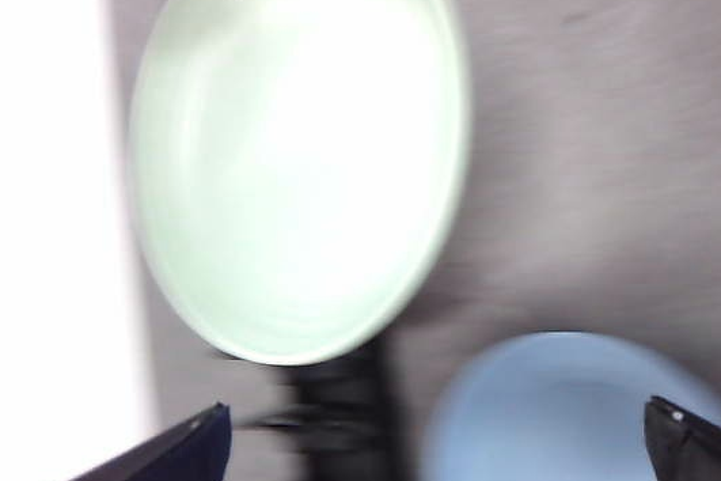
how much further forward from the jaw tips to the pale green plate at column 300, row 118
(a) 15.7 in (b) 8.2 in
(b)
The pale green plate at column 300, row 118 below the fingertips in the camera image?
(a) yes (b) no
(b)
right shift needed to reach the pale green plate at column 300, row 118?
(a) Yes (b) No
(b)
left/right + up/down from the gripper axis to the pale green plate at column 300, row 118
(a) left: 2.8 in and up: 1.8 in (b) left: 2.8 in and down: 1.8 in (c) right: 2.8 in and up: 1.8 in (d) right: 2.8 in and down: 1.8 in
(a)
